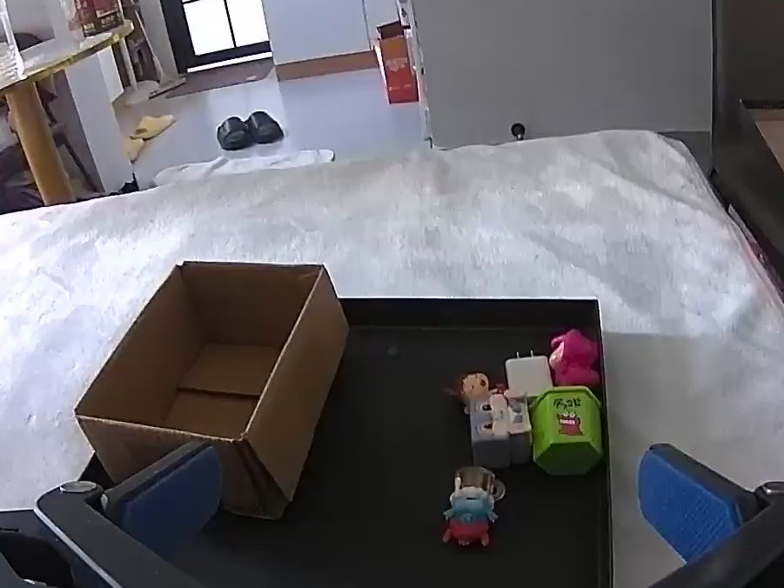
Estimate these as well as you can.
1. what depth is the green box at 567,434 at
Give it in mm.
440 millimeters
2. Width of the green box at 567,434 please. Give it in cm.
5 centimeters
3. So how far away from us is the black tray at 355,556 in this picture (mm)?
425 millimeters
